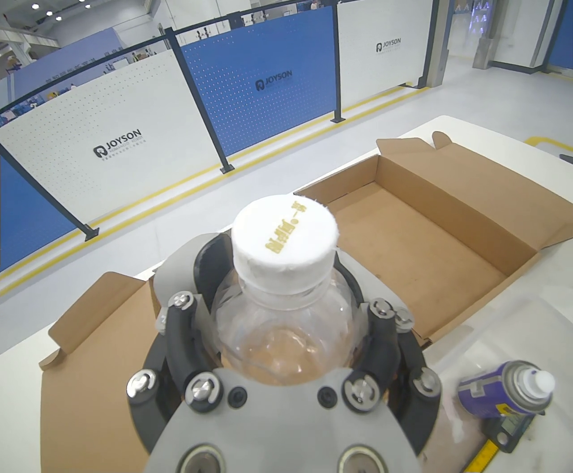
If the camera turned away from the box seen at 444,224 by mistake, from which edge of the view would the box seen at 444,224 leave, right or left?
Right.
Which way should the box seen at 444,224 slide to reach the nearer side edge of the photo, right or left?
Right.
